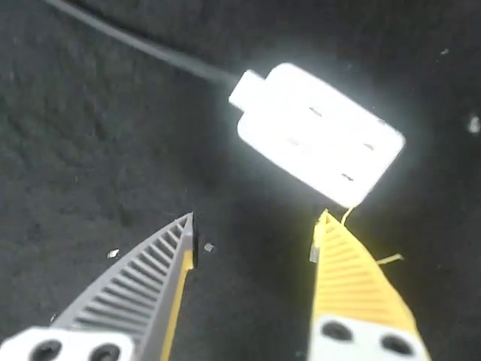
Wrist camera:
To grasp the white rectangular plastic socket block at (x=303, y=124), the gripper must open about 37 millimetres.
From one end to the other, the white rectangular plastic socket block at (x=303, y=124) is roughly 69 millimetres.
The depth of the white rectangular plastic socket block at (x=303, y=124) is 135 millimetres.
